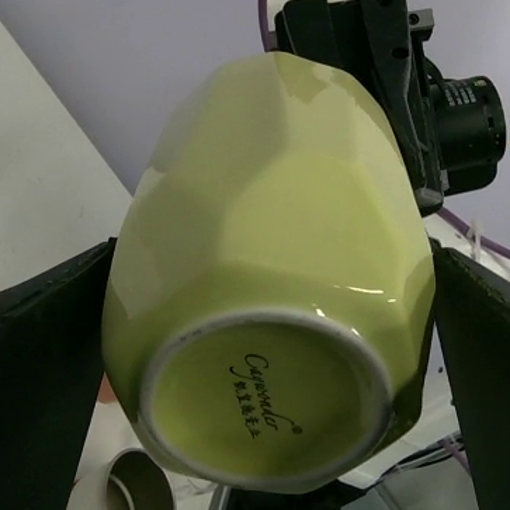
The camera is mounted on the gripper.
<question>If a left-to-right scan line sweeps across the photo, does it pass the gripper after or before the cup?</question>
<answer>After</answer>
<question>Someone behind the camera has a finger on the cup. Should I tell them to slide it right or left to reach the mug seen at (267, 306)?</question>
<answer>Right</answer>
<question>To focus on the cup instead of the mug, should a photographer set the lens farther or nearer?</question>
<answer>Farther</answer>
